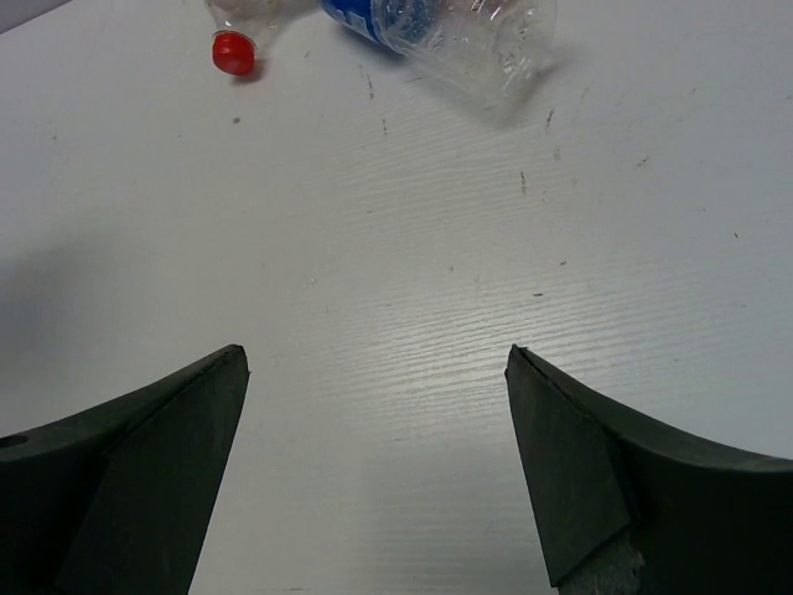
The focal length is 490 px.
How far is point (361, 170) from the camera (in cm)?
32.4
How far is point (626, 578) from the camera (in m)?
0.076
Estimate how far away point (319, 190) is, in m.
0.332
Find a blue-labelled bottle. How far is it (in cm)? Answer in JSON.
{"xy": [434, 25], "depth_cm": 32.6}
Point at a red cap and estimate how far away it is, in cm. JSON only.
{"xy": [232, 52], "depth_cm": 35.9}
